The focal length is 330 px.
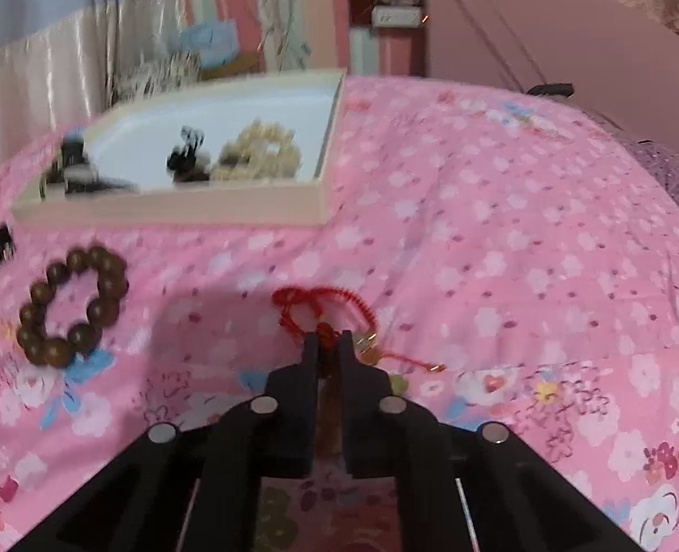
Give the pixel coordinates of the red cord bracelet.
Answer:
(320, 307)

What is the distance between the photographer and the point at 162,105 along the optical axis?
1.194 ft

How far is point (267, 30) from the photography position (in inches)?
33.60

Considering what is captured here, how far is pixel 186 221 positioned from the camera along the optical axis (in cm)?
20.4

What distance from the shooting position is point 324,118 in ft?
1.018

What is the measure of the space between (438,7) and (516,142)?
74.3 centimetres

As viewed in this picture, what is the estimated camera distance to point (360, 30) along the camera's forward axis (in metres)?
0.835

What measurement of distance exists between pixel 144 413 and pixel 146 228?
0.463 feet

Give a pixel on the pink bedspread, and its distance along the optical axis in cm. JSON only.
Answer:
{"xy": [514, 245], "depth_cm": 17.7}

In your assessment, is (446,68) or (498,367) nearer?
(498,367)

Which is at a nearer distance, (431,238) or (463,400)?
(463,400)

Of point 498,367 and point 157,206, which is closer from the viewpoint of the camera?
point 498,367

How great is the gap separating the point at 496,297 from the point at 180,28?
1269mm

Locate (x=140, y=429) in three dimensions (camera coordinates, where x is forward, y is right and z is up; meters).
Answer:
(0.117, -0.087, -0.070)

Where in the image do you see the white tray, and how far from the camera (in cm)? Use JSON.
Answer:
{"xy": [173, 212], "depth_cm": 19.9}

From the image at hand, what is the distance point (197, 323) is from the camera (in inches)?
6.18

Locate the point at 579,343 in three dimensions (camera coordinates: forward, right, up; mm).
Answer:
(132, 119, -36)

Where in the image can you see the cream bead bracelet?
(260, 156)

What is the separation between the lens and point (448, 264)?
0.563 ft

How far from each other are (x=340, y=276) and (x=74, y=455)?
0.167 meters

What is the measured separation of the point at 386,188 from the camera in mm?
219
